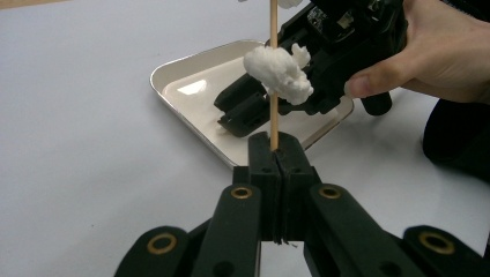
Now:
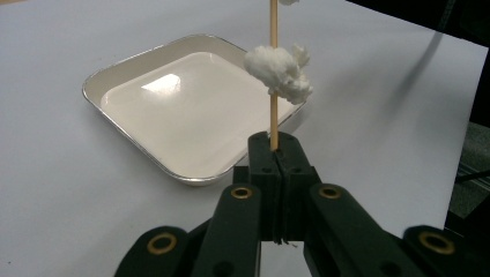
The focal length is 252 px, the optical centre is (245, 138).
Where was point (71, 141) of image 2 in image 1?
[139, 123]
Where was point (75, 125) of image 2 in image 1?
[142, 109]
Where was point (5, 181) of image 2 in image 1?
[88, 150]
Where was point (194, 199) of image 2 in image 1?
hidden
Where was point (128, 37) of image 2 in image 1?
[185, 37]
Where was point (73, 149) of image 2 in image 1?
[141, 130]
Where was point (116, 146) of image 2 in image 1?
[177, 131]
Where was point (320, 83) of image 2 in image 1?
hidden
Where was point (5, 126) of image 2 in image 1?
[86, 104]
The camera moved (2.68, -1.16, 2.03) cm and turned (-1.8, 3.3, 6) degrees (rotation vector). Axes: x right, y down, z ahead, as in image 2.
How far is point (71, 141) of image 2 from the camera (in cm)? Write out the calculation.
Match in image 1: (139, 123)
Lens distortion: small
Corrected for the turn = (139, 123) rotated by (1.8, -3.3, -6) degrees = (120, 127)
Disparity in x = 120 - 71 = 49 px
Pixels from centre = 120 - 245 = -125 px
Depth = (focal length * move right - pixels from centre * move ahead) / disparity = (252 * 2.68 - (-125) * 2.03) / 49 = (675.36 - (-253.75)) / 49 = 929.11 / 49 = 19.0 cm
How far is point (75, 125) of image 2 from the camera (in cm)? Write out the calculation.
Match in image 1: (142, 109)
Lens distortion: small
Corrected for the turn = (142, 109) rotated by (1.8, -3.3, -6) degrees = (121, 112)
Disparity in x = 121 - 75 = 46 px
Pixels from centre = 121 - 245 = -124 px
Depth = (focal length * move right - pixels from centre * move ahead) / disparity = (252 * 2.68 - (-124) * 2.03) / 46 = (675.36 - (-251.72)) / 46 = 927.08 / 46 = 20.2 cm
